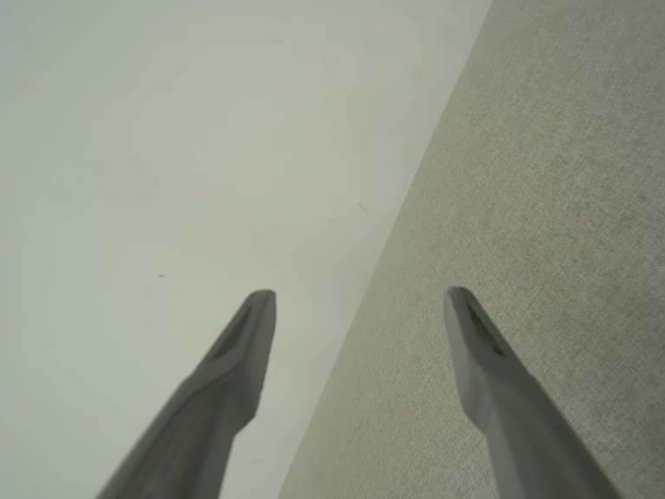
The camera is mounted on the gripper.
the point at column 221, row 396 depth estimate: 80 mm
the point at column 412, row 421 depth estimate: 260 mm
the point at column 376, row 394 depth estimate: 331 mm
